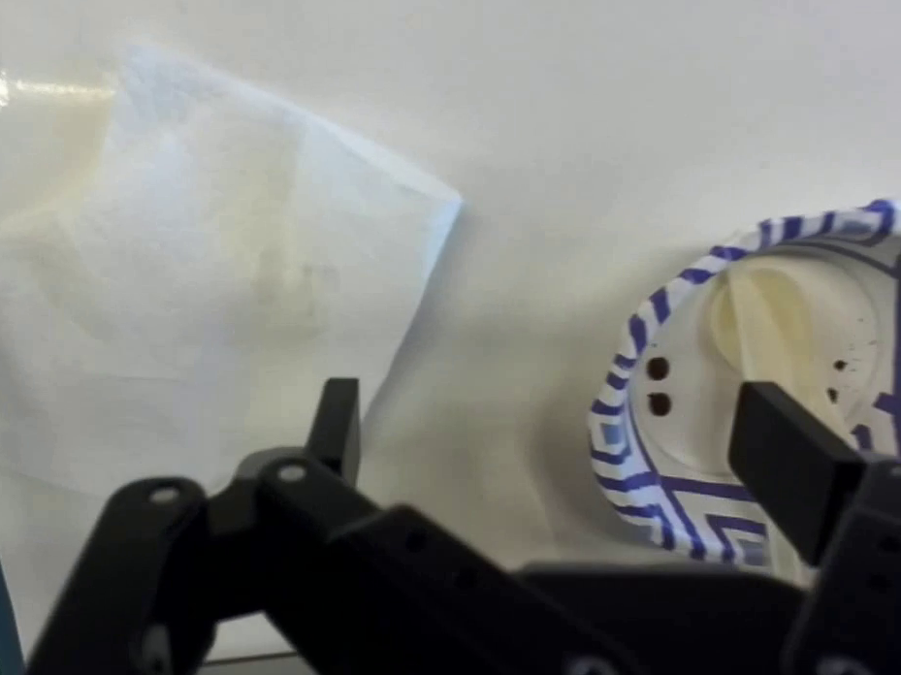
[request] how wide the white tissue is?
[reply] Around 14.9 centimetres across.
[request] Depth estimate for the white tissue, please.
[reply] 26.7 centimetres.
